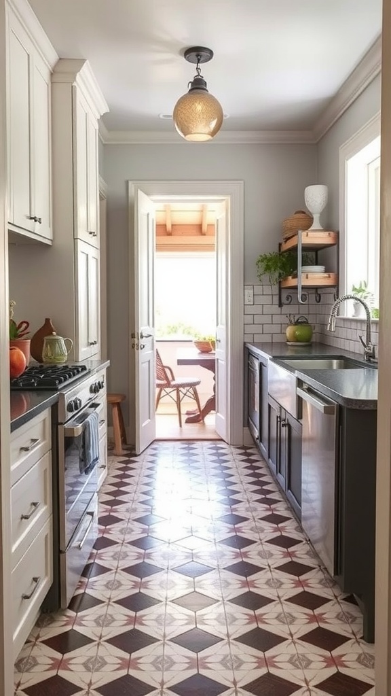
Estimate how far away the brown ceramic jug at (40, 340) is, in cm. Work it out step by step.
Edge pixels: (50, 318), (33, 359)
Actual size ≈ 24.7 cm
Apparent size = √((50 - 33)² + (359 - 318)²) = 44 px
Focal length ≈ 600 px
Depth = focal length × actual size / apparent size = 600 × 24.7 / 44 = 336.8 cm
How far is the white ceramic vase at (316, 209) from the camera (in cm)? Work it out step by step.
Edge pixels: (317, 184), (317, 230)
Actual size ≈ 34.3 cm
Apparent size = 230 - 184 = 46 px
Depth = focal length × actual size / apparent size = 600 × 34.3 / 46 = 447.4 cm
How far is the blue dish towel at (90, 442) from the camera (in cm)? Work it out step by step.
Edge pixels: (89, 413), (89, 472)
Actual size ≈ 26.3 cm
Apparent size = 472 - 413 = 59 px
Depth = focal length × actual size / apparent size = 600 × 26.3 / 59 = 267.5 cm
